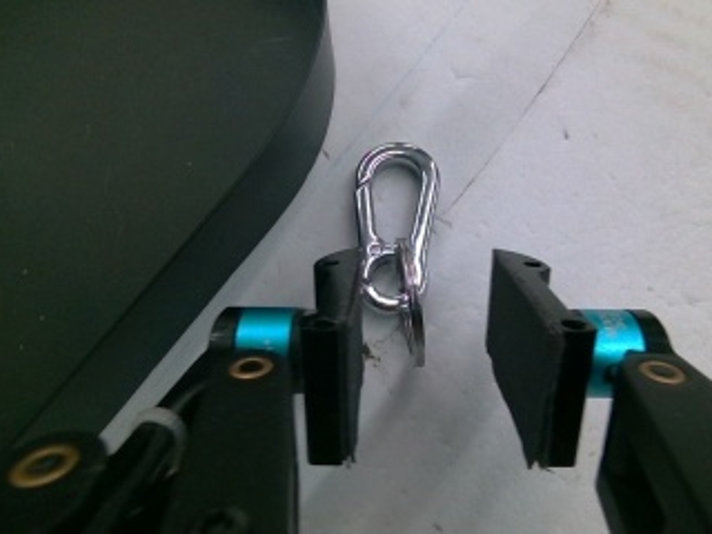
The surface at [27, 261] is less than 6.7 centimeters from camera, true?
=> No.
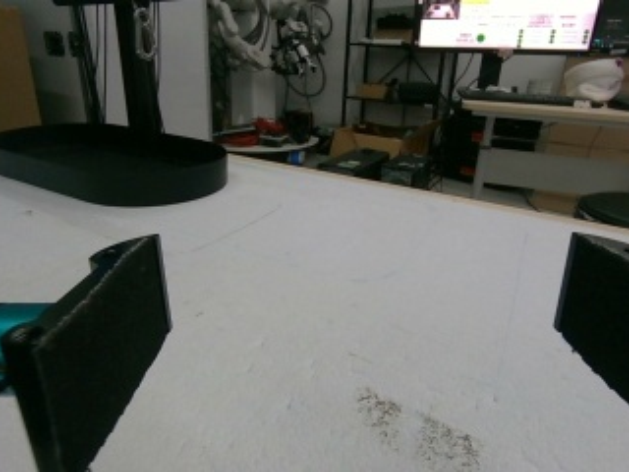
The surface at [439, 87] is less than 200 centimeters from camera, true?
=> No.
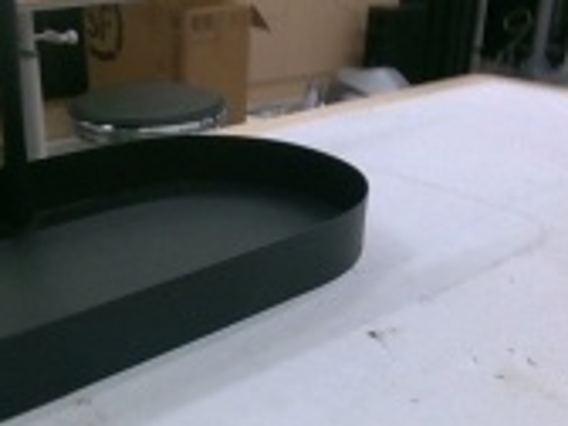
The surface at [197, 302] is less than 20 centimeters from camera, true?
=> No.
